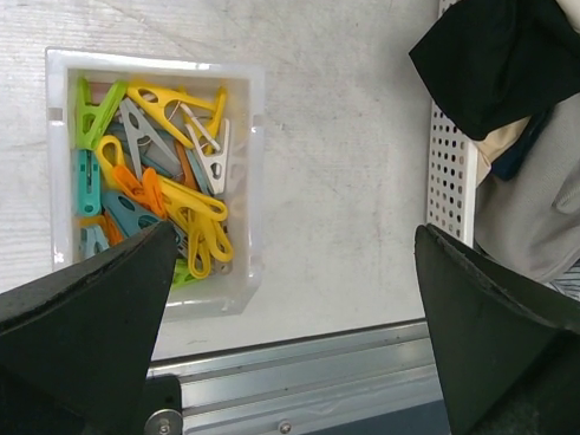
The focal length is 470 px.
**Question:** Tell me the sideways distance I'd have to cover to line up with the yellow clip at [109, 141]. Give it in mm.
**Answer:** left by 126

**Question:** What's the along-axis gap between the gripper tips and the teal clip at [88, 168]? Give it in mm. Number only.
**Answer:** 108

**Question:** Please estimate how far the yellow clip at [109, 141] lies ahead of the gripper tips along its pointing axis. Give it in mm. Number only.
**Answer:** 121

